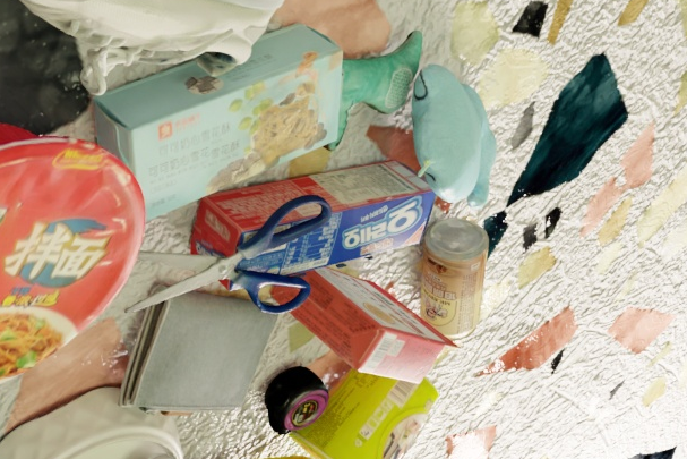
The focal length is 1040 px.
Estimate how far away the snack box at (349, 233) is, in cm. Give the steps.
Edge pixels: (189, 247), (435, 199)
Physical span ≈ 19.6 cm
Span in pixels = √((435 − 189)² + (247 − 199)²) = 251 px
Depth = focal length × physical span / span in pixels = 1040 × 19.6 / 251 = 81.2 cm
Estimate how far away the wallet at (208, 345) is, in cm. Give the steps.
Edge pixels: (120, 401), (276, 316)
Physical span ≈ 14.2 cm
Span in pixels = √((276 − 120)² + (401 − 316)²) = 178 px
Depth = focal length × physical span / span in pixels = 1040 × 14.2 / 178 = 83.0 cm
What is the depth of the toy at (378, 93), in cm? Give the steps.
Edge pixels: (420, 31), (327, 147)
Physical span ≈ 11.2 cm
Span in pixels = √((420 − 327)² + (147 − 31)²) = 149 px
Depth = focal length × physical span / span in pixels = 1040 × 11.2 / 149 = 78.2 cm
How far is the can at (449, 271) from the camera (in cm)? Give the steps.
Edge pixels: (461, 218), (448, 337)
Physical span ≈ 11.4 cm
Span in pixels = √((461 − 448)² + (337 − 218)²) = 120 px
Depth = focal length × physical span / span in pixels = 1040 × 11.4 / 120 = 98.8 cm
